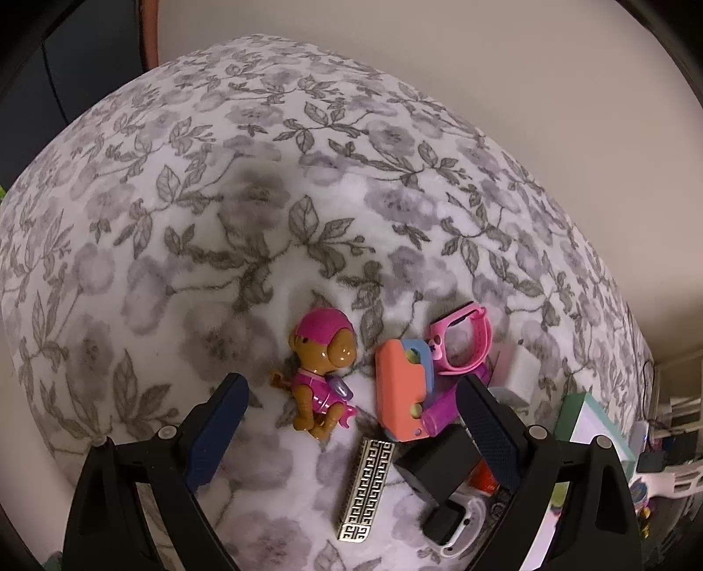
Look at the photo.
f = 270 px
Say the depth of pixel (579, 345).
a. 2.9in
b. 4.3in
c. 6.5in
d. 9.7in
d. 9.7in
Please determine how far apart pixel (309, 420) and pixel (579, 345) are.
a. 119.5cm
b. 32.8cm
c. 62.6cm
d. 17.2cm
b. 32.8cm
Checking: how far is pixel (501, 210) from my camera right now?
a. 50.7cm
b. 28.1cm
b. 28.1cm
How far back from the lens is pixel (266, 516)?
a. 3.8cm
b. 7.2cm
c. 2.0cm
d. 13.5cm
d. 13.5cm
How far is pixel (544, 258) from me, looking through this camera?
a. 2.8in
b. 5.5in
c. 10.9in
c. 10.9in
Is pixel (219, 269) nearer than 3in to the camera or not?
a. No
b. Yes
a. No
